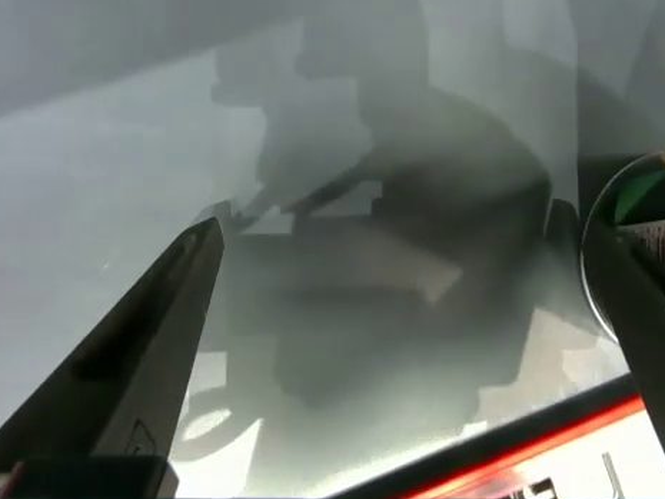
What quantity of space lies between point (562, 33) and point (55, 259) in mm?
177

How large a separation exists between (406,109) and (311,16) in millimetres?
40

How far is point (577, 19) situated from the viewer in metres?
0.15

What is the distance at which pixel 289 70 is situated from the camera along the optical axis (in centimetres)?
14.5

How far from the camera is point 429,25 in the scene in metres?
0.15

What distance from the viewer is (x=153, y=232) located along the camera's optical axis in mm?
148

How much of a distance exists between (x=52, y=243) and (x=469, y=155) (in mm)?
133

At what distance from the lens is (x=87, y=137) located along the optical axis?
5.64 inches

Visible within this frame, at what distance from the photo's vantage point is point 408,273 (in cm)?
15.3

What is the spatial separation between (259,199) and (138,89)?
0.05 m

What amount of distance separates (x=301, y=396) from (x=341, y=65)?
108 millimetres

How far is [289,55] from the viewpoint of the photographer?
14.4 centimetres

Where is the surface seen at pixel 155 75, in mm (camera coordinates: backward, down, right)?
(-142, -51, -52)

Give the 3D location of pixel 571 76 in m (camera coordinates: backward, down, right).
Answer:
(-0.149, -0.058, 0.080)

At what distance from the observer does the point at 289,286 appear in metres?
0.15

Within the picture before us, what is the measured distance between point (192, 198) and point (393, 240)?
0.213 ft

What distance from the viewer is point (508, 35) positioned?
0.15 meters

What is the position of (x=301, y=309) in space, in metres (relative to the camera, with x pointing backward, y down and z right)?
(-0.153, 0.020, -0.010)
